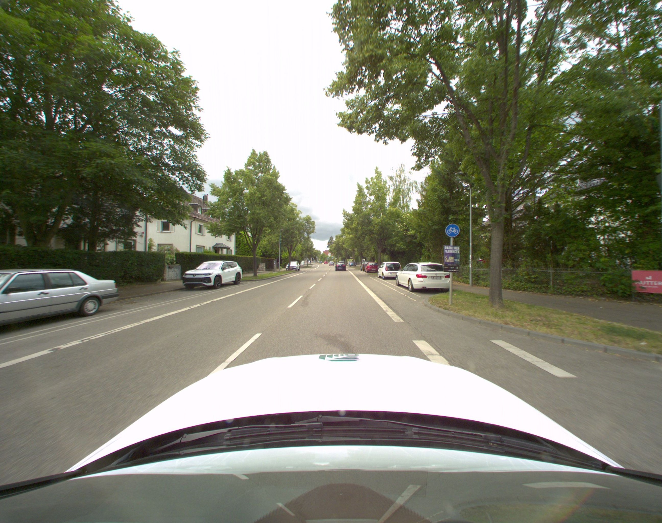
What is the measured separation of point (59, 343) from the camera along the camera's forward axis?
15.5 feet

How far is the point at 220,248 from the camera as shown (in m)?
34.8

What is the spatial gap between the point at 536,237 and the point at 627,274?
470cm

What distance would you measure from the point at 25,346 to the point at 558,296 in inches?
593

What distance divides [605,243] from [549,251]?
2.99 metres

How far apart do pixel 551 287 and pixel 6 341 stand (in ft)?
52.8

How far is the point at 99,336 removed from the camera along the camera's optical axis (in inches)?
208

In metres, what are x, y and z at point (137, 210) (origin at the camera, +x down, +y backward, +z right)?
(-2.80, -14.10, -11.27)

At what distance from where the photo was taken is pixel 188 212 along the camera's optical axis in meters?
14.3

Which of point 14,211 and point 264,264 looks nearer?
point 14,211

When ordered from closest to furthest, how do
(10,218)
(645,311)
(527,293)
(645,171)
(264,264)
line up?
1. (645,311)
2. (645,171)
3. (527,293)
4. (10,218)
5. (264,264)

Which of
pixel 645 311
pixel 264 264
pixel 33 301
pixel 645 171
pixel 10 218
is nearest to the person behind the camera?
pixel 33 301

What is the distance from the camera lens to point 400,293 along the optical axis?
1171cm

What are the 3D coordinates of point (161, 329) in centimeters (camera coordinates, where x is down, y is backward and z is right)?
(159, -573, -404)

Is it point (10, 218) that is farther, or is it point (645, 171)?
point (10, 218)

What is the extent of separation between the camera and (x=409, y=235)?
24703mm

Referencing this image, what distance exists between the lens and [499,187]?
21.4ft

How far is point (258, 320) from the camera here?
6.55 meters

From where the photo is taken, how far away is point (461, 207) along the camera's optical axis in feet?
48.4

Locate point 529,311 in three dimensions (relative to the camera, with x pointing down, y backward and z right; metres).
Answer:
(1.33, -6.47, 5.06)

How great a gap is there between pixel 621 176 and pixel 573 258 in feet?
9.93

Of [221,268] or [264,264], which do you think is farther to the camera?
[264,264]

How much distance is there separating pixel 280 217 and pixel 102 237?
1265 centimetres
